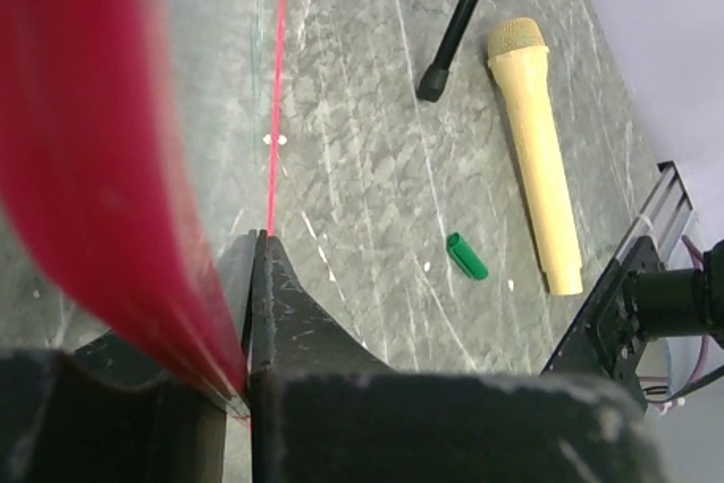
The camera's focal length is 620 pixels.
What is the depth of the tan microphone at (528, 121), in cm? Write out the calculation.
Actual size ≈ 23.0 cm
Edge pixels: (512, 19), (555, 293)
Apparent size = sqrt((555 - 512)^2 + (293 - 19)^2) = 277 px
Depth = focal length * actual size / apparent size = 620 * 23.0 / 277 = 51.5 cm
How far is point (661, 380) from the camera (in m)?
0.624
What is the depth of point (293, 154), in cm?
36.5
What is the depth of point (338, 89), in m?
0.404
